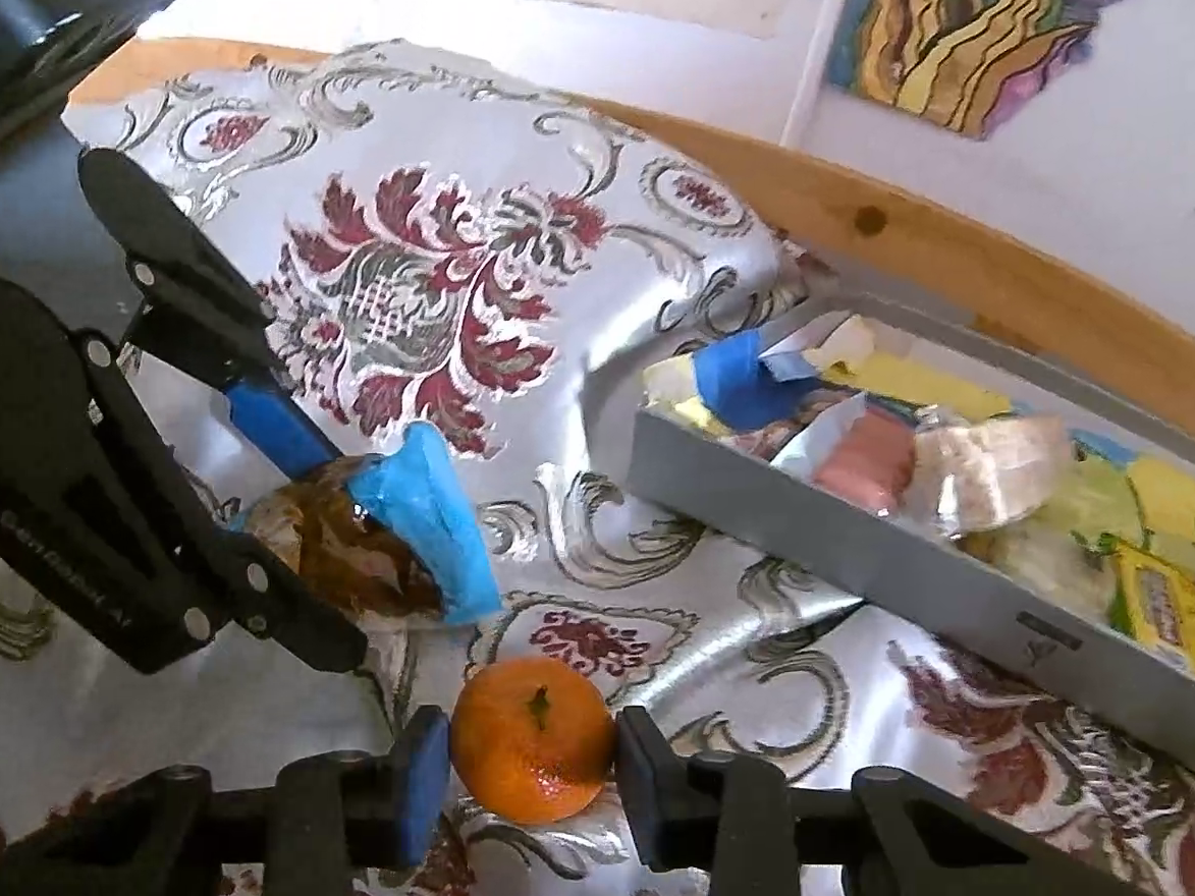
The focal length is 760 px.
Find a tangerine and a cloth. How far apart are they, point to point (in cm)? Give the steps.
Tangerine: at (532, 730), depth ~ 13.5 cm
Cloth: at (470, 252), depth ~ 34.5 cm
Difference in the image plane ~ 17.6 cm
Depth difference = 34.5 - 13.5 = 21.0 cm
Straight-line distance = sqrt(difference in the image plane**2 + depth difference**2) = sqrt(17.6**2 + 21.0**2) = 27.4 cm
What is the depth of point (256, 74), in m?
0.413
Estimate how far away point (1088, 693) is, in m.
0.195
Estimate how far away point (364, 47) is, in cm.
42.7
